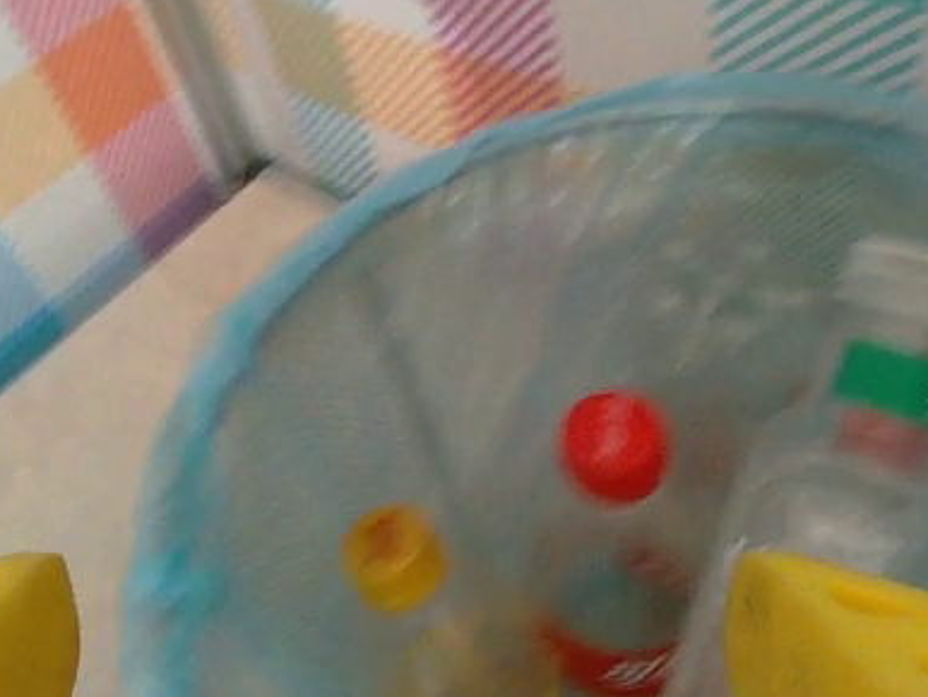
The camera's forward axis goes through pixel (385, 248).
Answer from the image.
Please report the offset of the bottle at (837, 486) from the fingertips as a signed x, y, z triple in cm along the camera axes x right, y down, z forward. (12.1, 2.9, 16.1)
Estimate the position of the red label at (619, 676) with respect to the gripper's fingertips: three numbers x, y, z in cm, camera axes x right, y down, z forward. (7.6, 10.7, 21.9)
